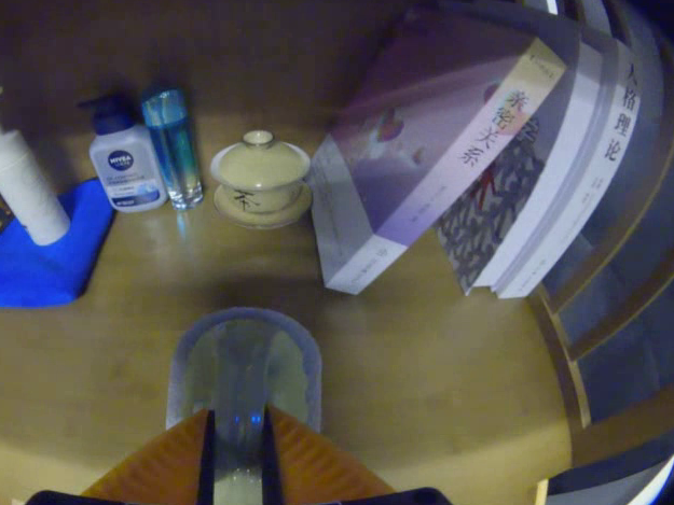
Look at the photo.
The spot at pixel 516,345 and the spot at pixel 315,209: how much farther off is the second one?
0.05 metres
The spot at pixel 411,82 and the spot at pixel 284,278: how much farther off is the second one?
0.06 metres
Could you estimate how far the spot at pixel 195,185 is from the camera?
0.29 metres
